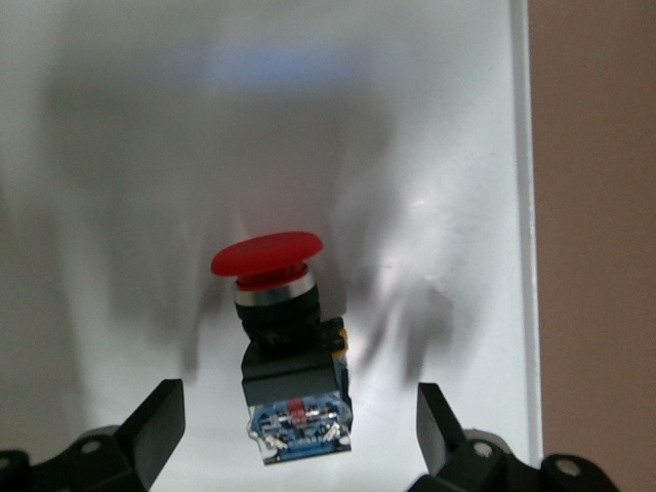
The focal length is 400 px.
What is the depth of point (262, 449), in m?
0.149
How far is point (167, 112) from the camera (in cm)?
15.6
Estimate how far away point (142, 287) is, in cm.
16.8
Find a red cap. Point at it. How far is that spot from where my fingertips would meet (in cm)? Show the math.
Where the fingertips would meet: pixel (304, 392), depth ≈ 16.4 cm
Red cap: pixel (264, 261), depth ≈ 13.7 cm
Forward = object depth − fingertip depth = 13.7 − 16.4 = -2.7 cm
Right of the fingertips ≈ -1.2 cm
Down from the fingertips ≈ -5.5 cm
Total distance = √(forward² + right² + down²) = √((-2.7)² + (-1.2)² + (-5.5)²) = 6.2 cm
